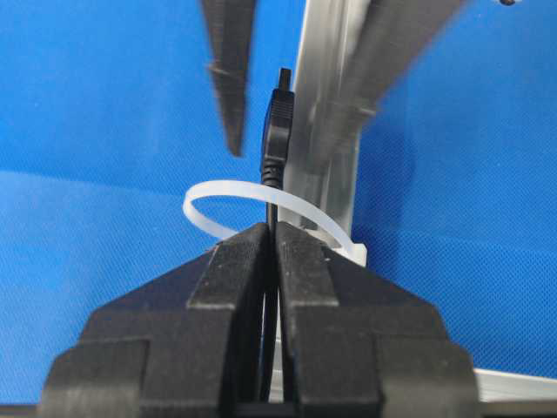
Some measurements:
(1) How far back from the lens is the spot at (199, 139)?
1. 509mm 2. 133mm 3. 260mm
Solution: 3. 260mm
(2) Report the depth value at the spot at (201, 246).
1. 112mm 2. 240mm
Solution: 2. 240mm
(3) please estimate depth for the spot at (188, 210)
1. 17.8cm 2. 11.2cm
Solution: 1. 17.8cm
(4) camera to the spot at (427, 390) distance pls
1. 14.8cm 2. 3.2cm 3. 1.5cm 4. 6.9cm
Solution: 4. 6.9cm
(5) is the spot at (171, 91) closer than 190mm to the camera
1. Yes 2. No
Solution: 2. No
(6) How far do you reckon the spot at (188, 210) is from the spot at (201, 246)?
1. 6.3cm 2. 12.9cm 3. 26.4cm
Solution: 1. 6.3cm
